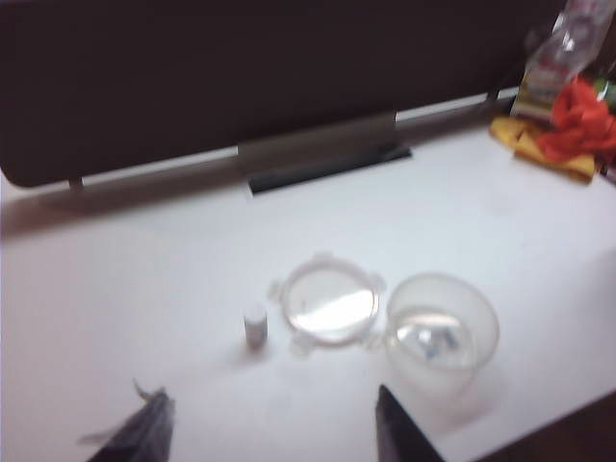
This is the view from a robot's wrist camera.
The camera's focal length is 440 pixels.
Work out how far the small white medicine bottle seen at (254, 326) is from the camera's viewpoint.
0.612 metres
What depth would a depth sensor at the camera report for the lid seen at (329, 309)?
0.701 metres
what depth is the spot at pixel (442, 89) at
1.037 metres
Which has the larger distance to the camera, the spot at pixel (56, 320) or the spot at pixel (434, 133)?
the spot at pixel (434, 133)
